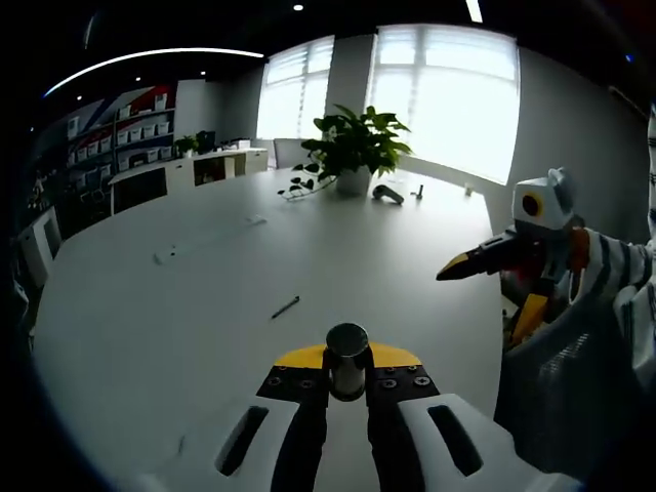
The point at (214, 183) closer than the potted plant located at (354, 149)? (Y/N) N
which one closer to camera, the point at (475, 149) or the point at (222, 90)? point at (475, 149)
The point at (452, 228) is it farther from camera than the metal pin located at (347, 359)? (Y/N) Y
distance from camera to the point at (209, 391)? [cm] 15.8
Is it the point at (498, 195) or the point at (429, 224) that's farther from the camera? point at (498, 195)
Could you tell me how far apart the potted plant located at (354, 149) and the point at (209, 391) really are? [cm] 77.9
